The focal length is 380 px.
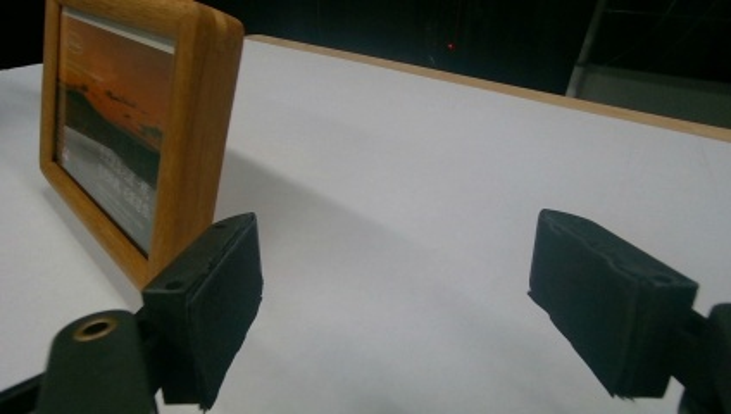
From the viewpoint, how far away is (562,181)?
25.7 centimetres

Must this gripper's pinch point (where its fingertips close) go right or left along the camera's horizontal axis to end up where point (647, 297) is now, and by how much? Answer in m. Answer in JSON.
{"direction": "right", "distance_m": 0.039}

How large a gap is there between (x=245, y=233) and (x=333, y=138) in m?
0.23

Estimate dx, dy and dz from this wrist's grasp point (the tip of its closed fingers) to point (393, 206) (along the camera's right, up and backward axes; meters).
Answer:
(0.009, 0.007, -0.121)

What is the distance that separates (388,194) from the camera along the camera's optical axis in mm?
243

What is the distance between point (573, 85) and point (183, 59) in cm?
169.3

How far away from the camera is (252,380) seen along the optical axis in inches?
5.55

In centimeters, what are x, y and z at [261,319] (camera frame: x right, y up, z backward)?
(-4.5, -4.9, -16.3)

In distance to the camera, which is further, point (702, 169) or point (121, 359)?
point (702, 169)

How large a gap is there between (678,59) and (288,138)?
5.327ft

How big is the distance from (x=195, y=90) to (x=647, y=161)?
0.31 meters

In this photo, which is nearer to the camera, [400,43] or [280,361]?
[280,361]

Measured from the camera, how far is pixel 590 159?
0.28 meters

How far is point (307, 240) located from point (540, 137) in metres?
0.22

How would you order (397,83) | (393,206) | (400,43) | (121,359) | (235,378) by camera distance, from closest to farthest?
(121,359) < (235,378) < (393,206) < (397,83) < (400,43)

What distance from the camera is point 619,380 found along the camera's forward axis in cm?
6.8

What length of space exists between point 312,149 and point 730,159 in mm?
323

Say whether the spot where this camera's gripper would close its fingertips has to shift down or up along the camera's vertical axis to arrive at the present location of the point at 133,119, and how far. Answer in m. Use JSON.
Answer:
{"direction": "up", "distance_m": 0.045}

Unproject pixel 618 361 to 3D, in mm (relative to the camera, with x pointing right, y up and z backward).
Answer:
(46, -28, -68)

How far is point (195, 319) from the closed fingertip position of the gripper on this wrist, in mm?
63

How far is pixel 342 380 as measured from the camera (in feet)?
0.47

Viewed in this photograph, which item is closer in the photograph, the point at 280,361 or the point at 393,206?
the point at 280,361

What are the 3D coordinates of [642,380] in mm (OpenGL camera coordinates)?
(49, -31, -66)

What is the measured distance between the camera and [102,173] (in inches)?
7.53

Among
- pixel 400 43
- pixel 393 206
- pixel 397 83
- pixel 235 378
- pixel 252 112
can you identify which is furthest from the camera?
pixel 400 43

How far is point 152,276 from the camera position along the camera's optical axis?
148 mm

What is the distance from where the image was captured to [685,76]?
4.373 feet
